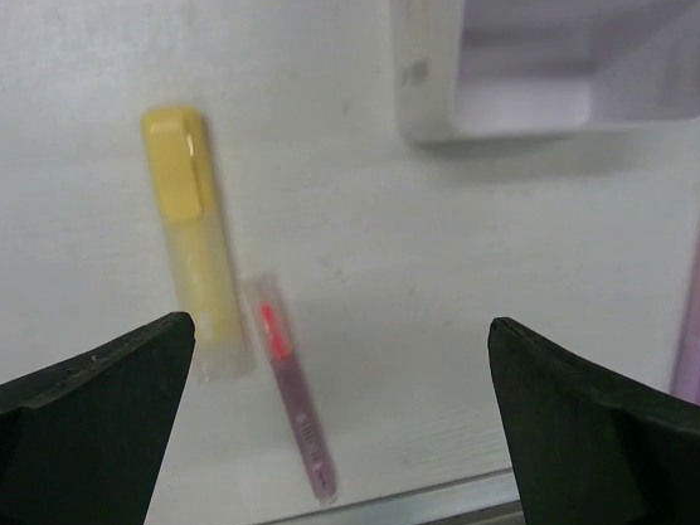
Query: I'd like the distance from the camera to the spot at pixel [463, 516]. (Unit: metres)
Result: 0.265 m
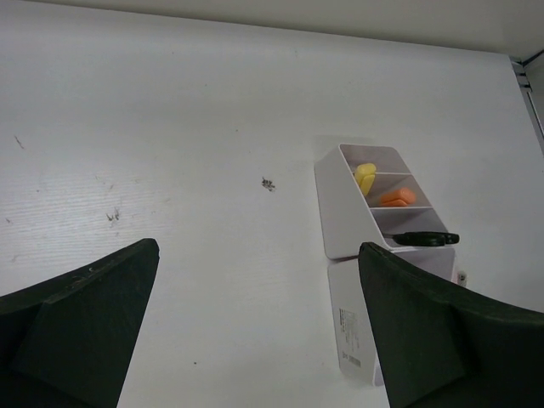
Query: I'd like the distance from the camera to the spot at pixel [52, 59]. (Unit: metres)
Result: 0.402 m
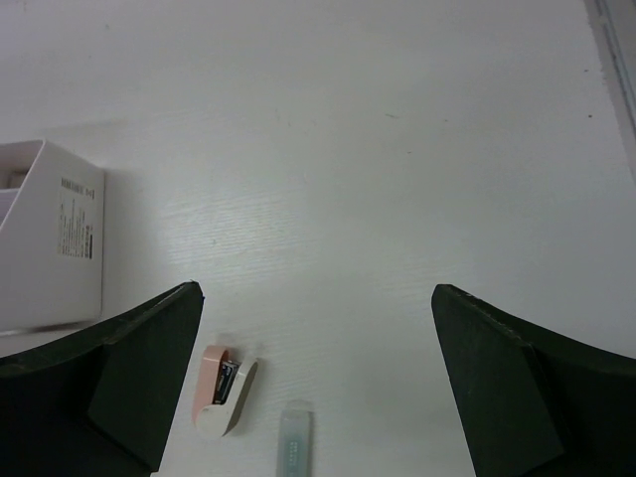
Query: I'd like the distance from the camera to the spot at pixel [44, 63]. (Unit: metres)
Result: 0.393 m
